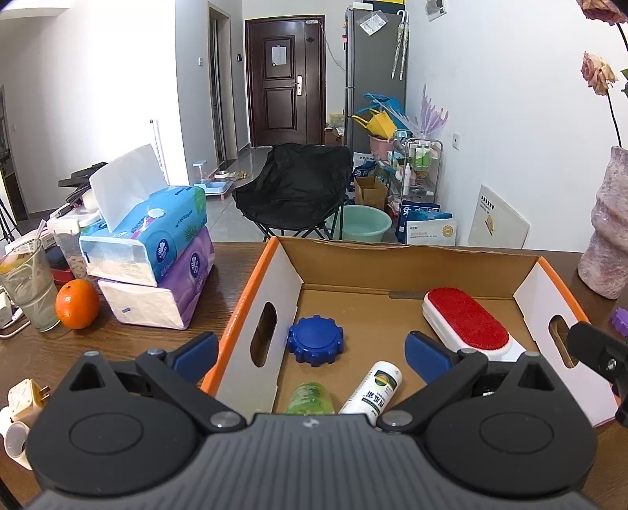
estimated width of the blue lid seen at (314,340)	5 centimetres
